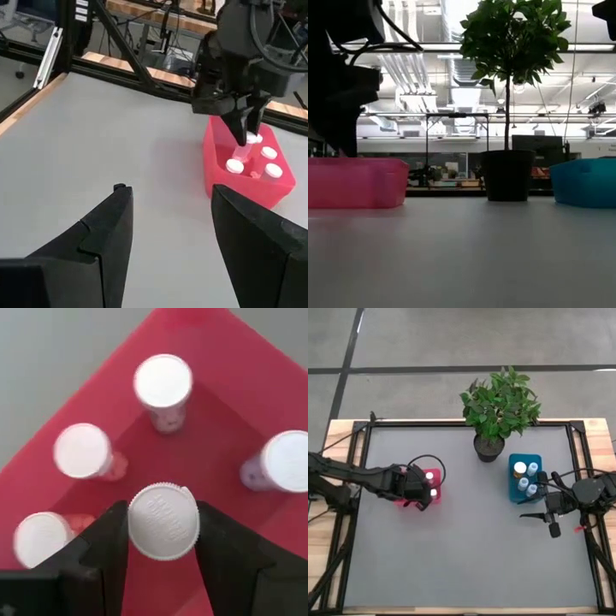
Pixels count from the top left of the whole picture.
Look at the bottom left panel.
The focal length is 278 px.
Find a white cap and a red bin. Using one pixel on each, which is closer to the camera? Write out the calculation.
White cap: pixel (164, 552), depth ≈ 9.5 cm
Red bin: pixel (227, 368), depth ≈ 15.5 cm
Compare the depths: 9.5 < 15.5
Closer: white cap
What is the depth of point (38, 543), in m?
0.131
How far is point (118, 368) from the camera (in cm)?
13.4
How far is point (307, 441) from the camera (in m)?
0.118
